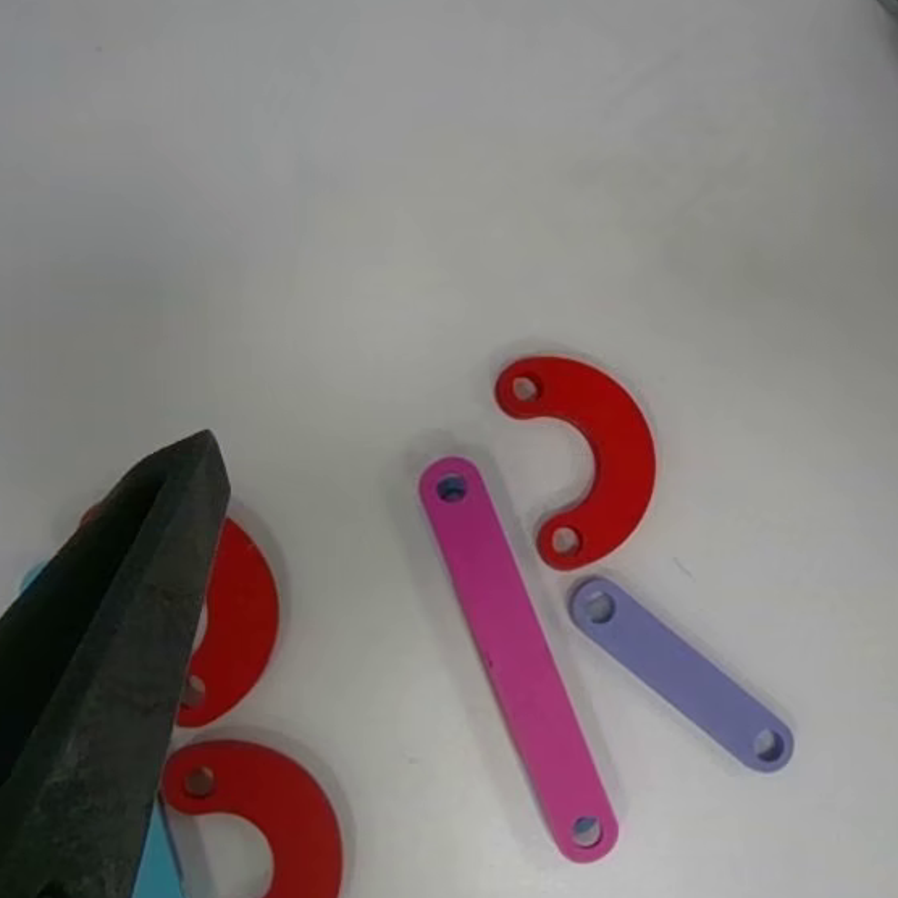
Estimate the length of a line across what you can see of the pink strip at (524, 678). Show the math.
Physical size ≈ 13.2 cm
Opposite edges: (440, 459), (594, 860)
Apparent size = √((594 − 440)² + (860 − 459)²) = 430 px
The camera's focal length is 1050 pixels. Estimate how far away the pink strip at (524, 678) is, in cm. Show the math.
Depth = focal length × physical size ÷ apparent size = 1050 × 13.2 ÷ 430 = 32.2 cm
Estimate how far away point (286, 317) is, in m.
0.328
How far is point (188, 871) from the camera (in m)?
0.305
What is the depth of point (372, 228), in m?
0.335
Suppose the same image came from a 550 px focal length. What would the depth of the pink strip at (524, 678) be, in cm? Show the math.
Depth = focal length × physical size ÷ apparent size = 550 × 13.2 ÷ 430 = 16.9 cm
